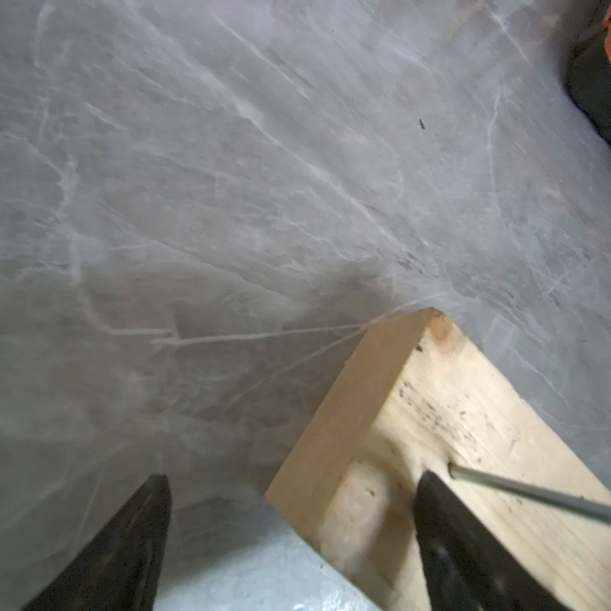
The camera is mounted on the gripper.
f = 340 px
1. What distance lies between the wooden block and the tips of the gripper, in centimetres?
4.5
